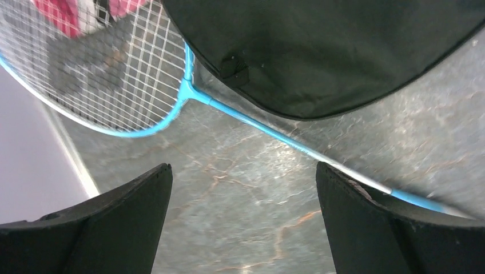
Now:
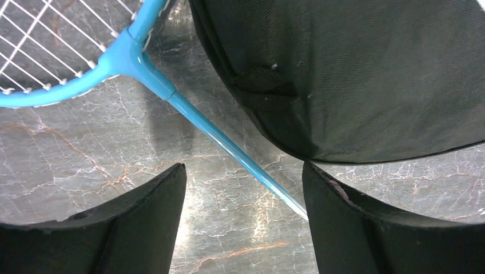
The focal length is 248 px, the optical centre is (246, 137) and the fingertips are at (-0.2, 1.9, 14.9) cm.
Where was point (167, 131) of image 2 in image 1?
[222, 127]
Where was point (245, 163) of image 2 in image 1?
[274, 135]
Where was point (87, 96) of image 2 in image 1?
[180, 119]
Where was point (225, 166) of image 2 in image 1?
[263, 142]
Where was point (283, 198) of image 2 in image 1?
[316, 157]
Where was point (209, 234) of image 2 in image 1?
[275, 202]
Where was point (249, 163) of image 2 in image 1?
[277, 134]
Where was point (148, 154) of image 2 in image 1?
[217, 146]
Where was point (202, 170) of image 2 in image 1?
[250, 148]
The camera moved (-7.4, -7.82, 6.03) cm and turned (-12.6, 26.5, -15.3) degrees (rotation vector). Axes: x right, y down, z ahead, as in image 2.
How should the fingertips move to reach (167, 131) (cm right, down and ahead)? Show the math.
In image 1: (222, 127)
Lens distortion: small
Without the rotation = (222, 127) rotated by (12.6, -26.5, 15.3) degrees = (101, 39)
Disparity in y = 39 - 131 = -92 px
Pixels from centre = 39 - 137 = -98 px
Depth = (focal length * move down - pixels from centre * move ahead) / disparity = (248 * (-7.82) - (-98) * 6.03) / (-92) = (-1939.36 - (-590.94)) / (-92) = -1348.42 / (-92) = 14.7 cm
Right of the camera = (x - centre x) * depth / focal length = (167 - 246) * 14.7 / 248 = -4.7 cm
Down from the camera = (y - centre y) * depth / focal length = (131 - 137) * 14.7 / 248 = -0.4 cm
From the fingertips = (right, down, depth) - fingertips = (-4.7, -0.4, 14.7) - (-0.2, 1.9, 14.9) = (-4.5, -2.3, -0.2) cm
Between the fingers? no
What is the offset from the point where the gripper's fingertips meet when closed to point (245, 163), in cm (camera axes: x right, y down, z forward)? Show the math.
In image 1: (274, 135)
Lens distortion: small
Without the rotation = (274, 135) rotated by (12.6, -26.5, 15.3) degrees = (163, 69)
Disparity in y = 69 - 163 = -94 px
Pixels from centre = 69 - 137 = -68 px
Depth = (focal length * move down - pixels from centre * move ahead) / disparity = (248 * (-7.82) - (-68) * 6.03) / (-94) = (-1939.36 - (-410.04)) / (-94) = -1529.32 / (-94) = 16.3 cm
Right of the camera = (x - centre x) * depth / focal length = (245 - 246) * 16.3 / 248 = -0.1 cm
Down from the camera = (y - centre y) * depth / focal length = (163 - 137) * 16.3 / 248 = 1.7 cm
From the fingertips = (right, down, depth) - fingertips = (-0.1, 1.7, 16.3) - (-0.2, 1.9, 14.9) = (0.1, -0.2, 1.4) cm
Between the fingers? maybe
